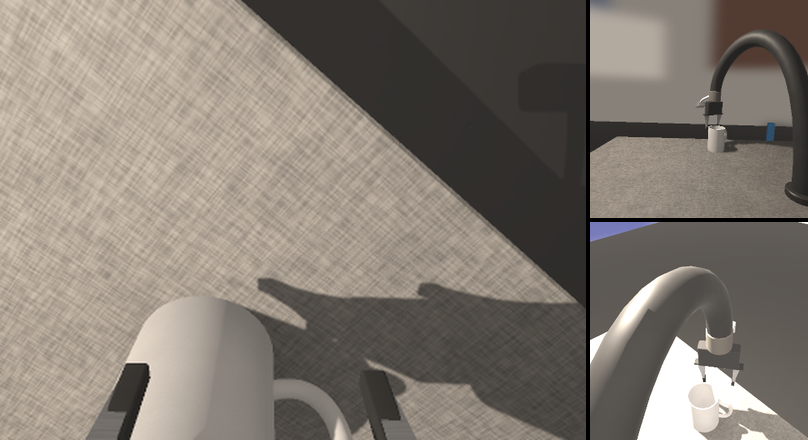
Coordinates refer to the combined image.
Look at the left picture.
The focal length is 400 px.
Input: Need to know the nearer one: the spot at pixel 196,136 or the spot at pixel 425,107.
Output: The spot at pixel 196,136
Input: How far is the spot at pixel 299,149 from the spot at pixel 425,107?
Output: 97.9 centimetres
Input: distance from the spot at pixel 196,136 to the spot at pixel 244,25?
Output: 5.4 centimetres
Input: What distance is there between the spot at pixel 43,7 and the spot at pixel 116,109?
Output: 5.1 centimetres
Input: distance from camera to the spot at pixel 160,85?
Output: 17.8 centimetres
